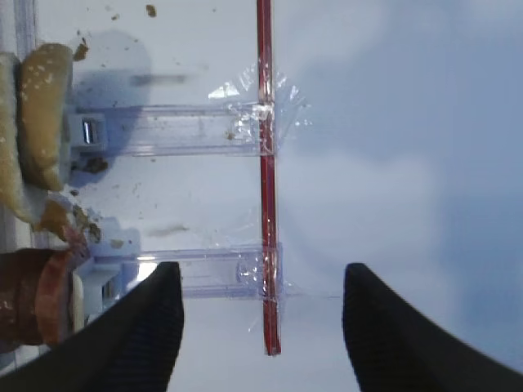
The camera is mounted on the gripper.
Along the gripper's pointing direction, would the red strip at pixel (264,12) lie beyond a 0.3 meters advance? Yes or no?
no
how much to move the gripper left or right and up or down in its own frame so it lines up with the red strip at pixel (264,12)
0.002 meters to the right and 0.082 meters up
